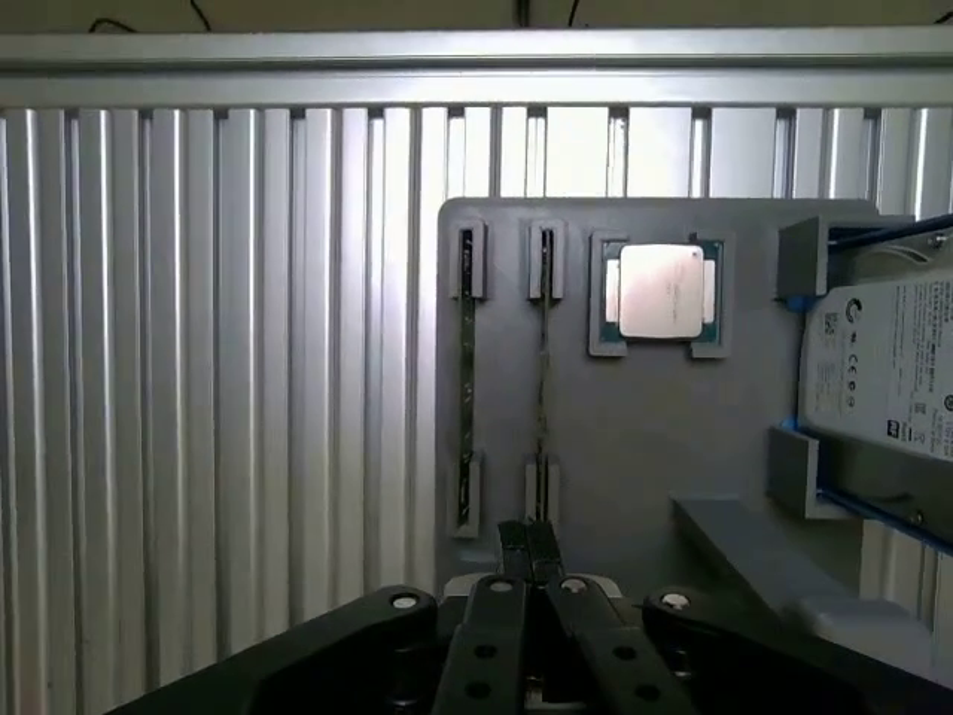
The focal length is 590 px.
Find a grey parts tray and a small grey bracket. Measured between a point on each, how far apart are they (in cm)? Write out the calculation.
Grey parts tray: at (649, 420), depth ≈ 28.1 cm
Small grey bracket: at (792, 450), depth ≈ 25.3 cm
Gap in the image plane ≈ 5.6 cm
Depth gap = 28.1 - 25.3 = 2.8 cm
Distance = √(gap in the image plane² + depth gap²) = √(5.6² + 2.8²) = 6.3 cm
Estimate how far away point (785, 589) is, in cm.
17.2
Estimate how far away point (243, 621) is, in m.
0.312
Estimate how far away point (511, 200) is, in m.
0.282
